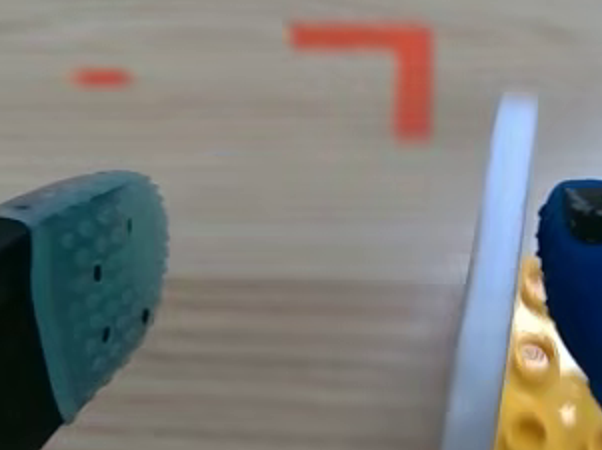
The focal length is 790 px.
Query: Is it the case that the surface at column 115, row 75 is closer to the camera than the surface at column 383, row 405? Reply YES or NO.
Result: NO.
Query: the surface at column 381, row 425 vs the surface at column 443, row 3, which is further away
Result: surface at column 443, row 3
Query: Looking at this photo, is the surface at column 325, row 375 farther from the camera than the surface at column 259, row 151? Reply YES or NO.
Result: NO.
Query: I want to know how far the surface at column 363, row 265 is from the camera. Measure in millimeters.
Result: 210
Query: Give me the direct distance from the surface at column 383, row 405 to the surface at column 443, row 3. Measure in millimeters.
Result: 129
